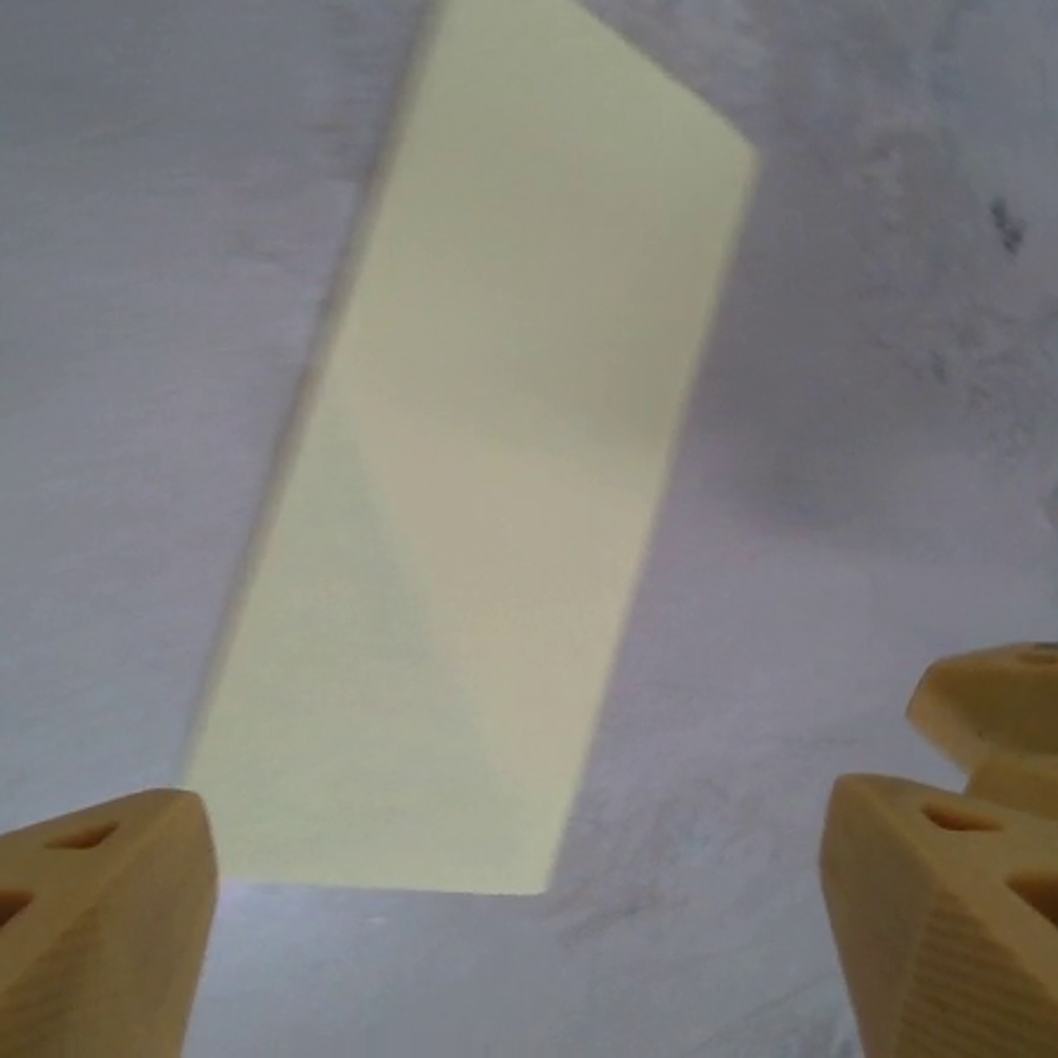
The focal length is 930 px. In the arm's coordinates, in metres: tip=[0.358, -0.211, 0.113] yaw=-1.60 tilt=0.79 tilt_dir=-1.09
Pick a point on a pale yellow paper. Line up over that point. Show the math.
Pale yellow paper: at (429, 614)
Going straight down, the gripper lands at: (157, 634)
Error right in the picture ≈ 0.060 m
Error up in the picture ≈ -0.005 m (measured in the arm's xy plane; from this camera angle, the point appears above the landing spot)
Picture right, in the arm's axes = (cos(yaw), sin(yaw)) = (cos(-1.60), sin(-1.60)) = (-0.029, -1.000)
Picture up, in the arm's axes = (-sin(yaw), cos(yaw)) = (1.000, -0.029)
Move = error right × picture right + error up × picture up = 0.060 × (-0.029, -1.000) + (-0.005) × (1.000, -0.029) = (-0.007, -0.060) m
Goal = tip + move = (0.358, -0.211) + (-0.007, -0.060) = (0.351, -0.271) m
Distance to move = √((-0.007)² + (-0.060)²) = 0.060 m
Lined up before moving (within 0.02 m)? 0.060 ≥ 0.02, so no
